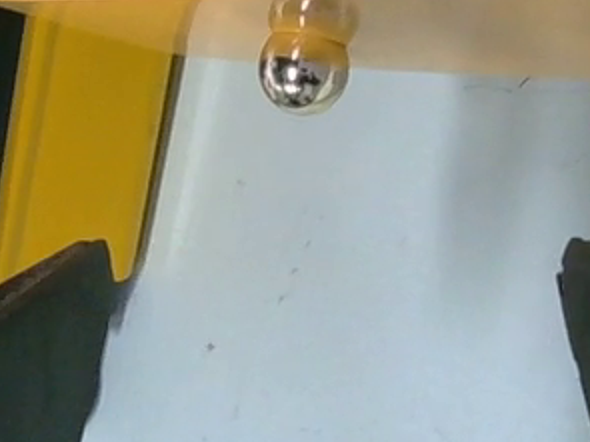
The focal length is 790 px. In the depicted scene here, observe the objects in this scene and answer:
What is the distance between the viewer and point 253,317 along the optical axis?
39.7 cm

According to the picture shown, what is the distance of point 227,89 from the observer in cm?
41.9

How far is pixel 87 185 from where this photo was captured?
40.6 cm

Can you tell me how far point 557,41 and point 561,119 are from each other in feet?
0.44

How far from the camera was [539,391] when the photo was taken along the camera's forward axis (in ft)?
0.96

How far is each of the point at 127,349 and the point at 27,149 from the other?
14.6cm

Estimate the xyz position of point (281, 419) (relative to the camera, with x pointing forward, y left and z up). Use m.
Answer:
(0.381, 0.006, -0.094)

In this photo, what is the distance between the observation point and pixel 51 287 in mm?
122

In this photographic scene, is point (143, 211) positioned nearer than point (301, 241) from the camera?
No

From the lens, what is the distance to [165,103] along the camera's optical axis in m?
0.44

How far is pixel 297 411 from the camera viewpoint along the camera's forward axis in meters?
0.37

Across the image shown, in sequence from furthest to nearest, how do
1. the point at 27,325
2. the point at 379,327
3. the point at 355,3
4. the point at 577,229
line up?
1. the point at 379,327
2. the point at 577,229
3. the point at 355,3
4. the point at 27,325

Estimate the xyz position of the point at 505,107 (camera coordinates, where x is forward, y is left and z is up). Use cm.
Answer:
(30.5, -8.4, 4.5)

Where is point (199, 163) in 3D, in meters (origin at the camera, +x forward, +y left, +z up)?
(0.431, 0.052, 0.032)

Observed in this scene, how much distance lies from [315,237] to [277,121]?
64mm

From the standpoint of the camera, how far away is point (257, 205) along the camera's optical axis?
399 millimetres

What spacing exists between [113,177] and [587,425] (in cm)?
26.3

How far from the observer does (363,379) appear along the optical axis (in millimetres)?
348

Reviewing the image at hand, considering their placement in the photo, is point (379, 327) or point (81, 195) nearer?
point (379, 327)

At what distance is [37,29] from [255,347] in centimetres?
18.3

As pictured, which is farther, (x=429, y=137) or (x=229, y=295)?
(x=229, y=295)

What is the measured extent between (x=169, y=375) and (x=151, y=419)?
3.0 cm

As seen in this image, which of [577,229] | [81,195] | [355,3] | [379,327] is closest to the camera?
[355,3]
